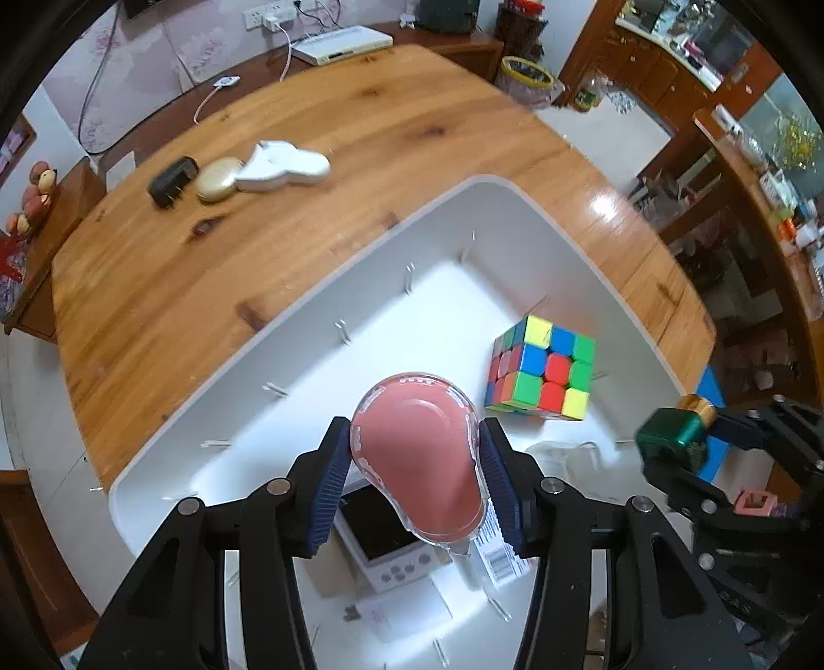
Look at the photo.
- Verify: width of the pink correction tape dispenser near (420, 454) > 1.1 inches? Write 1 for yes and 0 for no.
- 1
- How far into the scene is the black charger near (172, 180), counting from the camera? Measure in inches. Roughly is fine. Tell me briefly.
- About 8 inches.
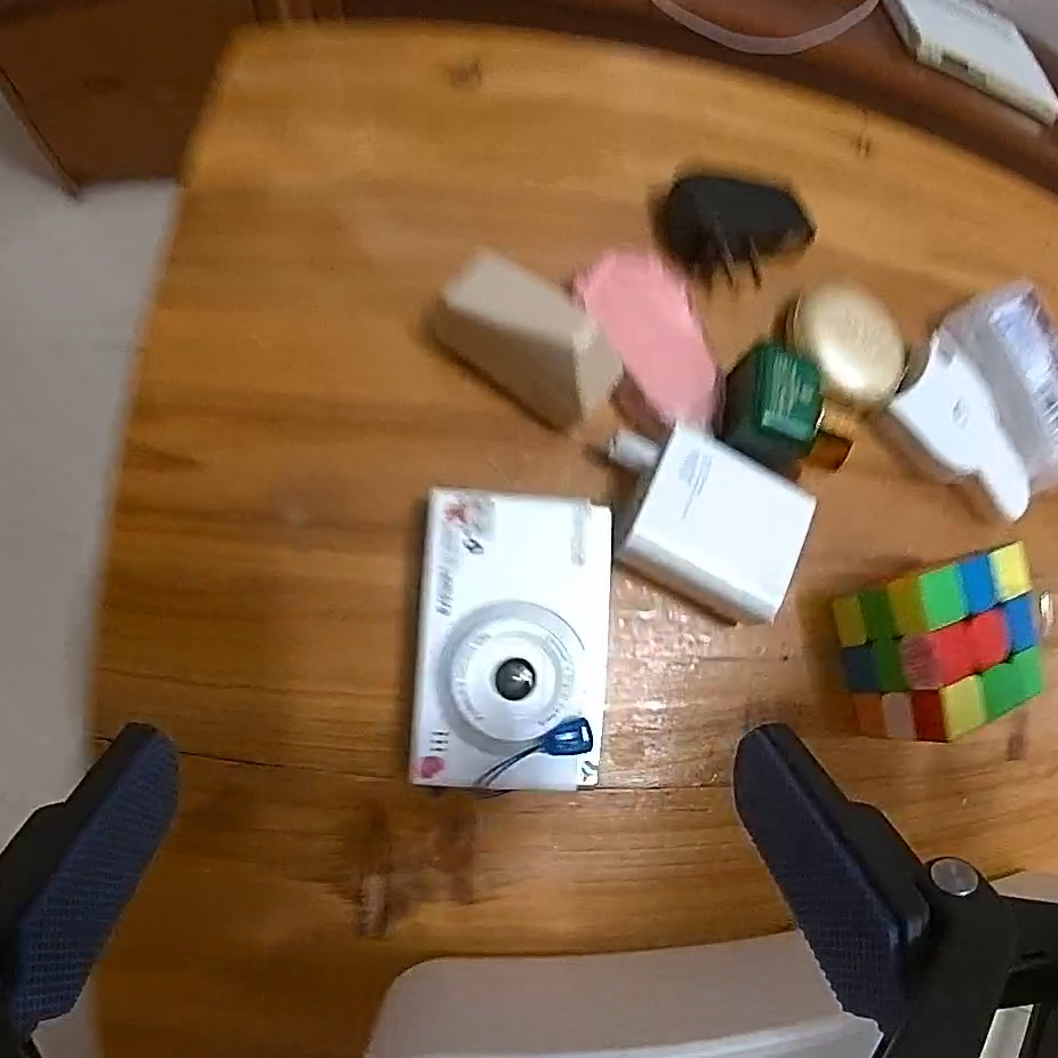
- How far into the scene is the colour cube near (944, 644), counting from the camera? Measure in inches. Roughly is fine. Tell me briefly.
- About 7 inches.
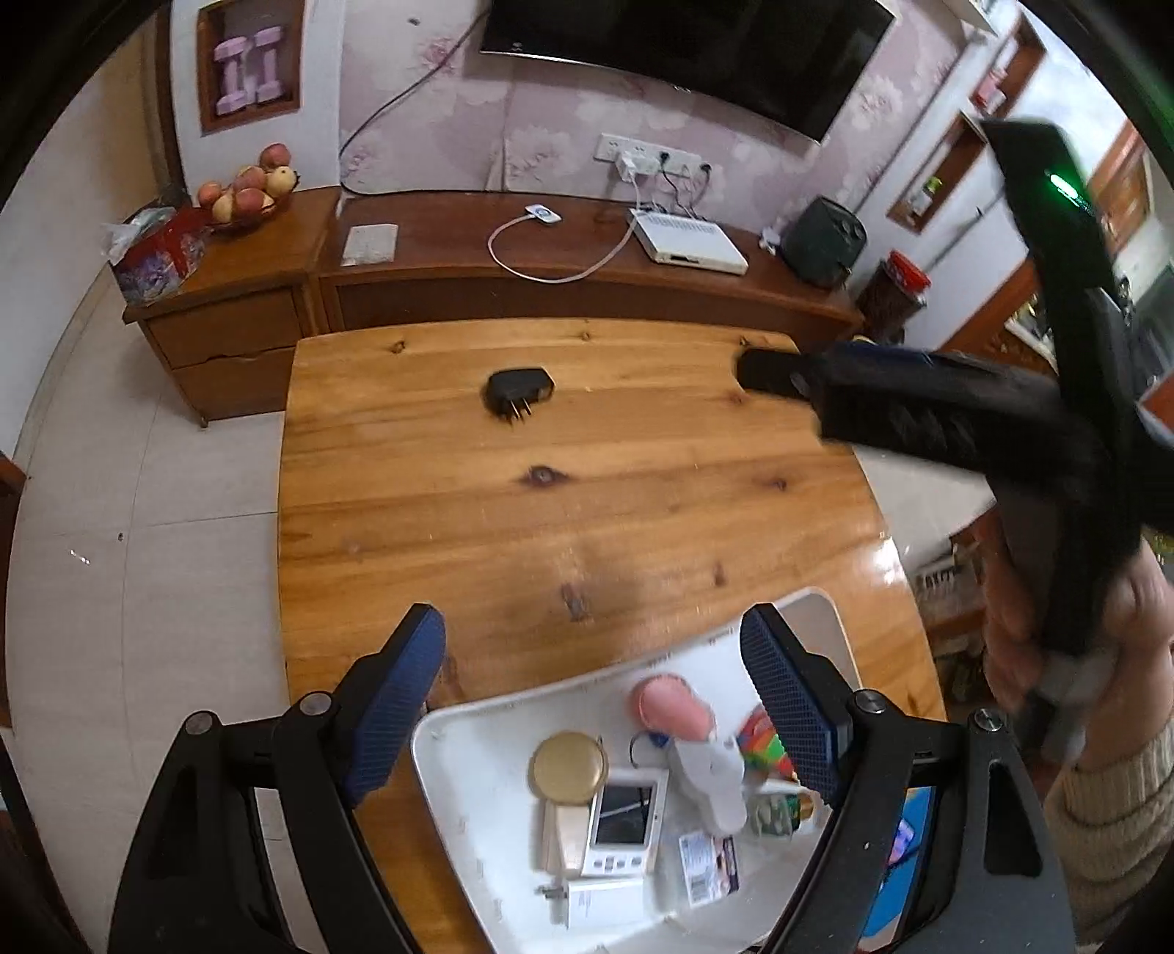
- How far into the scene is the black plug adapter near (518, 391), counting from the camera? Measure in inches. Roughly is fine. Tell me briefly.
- About 15 inches.
